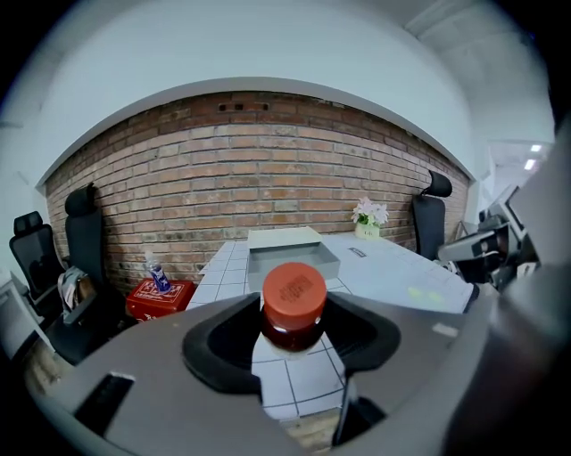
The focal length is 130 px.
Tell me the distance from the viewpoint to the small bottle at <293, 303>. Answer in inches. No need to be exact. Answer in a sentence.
In this image, the depth of the small bottle at <293, 303> is roughly 2 inches.
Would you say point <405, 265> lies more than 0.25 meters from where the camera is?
yep
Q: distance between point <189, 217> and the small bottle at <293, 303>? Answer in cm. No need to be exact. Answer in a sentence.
In the real scene, point <189, 217> and the small bottle at <293, 303> are separated by 68 centimeters, point to point.
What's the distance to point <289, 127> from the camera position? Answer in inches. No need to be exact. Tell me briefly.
The distance between the lens and point <289, 127> is 21 inches.
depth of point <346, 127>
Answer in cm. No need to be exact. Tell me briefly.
The depth of point <346, 127> is 57 centimeters.
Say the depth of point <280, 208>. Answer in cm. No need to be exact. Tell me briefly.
The range from the camera to point <280, 208> is 63 centimeters.
